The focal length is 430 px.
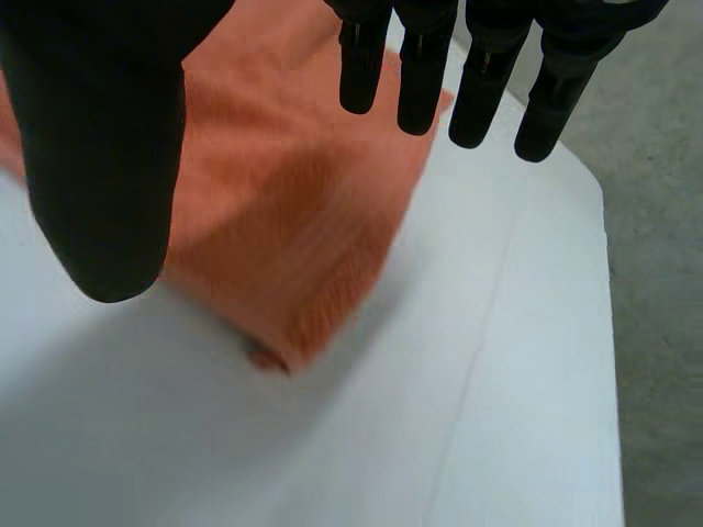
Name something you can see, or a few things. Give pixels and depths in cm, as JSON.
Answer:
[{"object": "towel", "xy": [286, 209], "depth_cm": 24.3}]

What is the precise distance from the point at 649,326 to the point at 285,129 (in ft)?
2.507

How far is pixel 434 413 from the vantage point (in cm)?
22.0

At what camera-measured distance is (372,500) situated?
7.00 inches

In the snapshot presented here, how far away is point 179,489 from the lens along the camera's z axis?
0.143 m

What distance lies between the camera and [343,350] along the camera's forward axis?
0.211m

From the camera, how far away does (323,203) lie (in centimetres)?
26.2

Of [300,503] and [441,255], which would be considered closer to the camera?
[300,503]

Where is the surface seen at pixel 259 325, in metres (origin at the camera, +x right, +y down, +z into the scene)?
(-0.039, 0.029, 0.191)

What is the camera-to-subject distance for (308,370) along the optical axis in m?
0.195

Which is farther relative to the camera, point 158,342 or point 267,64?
point 267,64

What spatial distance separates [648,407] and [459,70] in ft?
2.448

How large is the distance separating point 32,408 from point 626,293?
833 millimetres

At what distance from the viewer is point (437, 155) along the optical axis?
38.2 cm

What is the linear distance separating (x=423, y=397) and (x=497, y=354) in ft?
0.253

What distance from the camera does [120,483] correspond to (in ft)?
0.445

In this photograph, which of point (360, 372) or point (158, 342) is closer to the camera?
point (158, 342)

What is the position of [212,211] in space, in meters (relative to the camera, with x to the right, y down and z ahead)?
(-0.067, -0.024, 0.215)
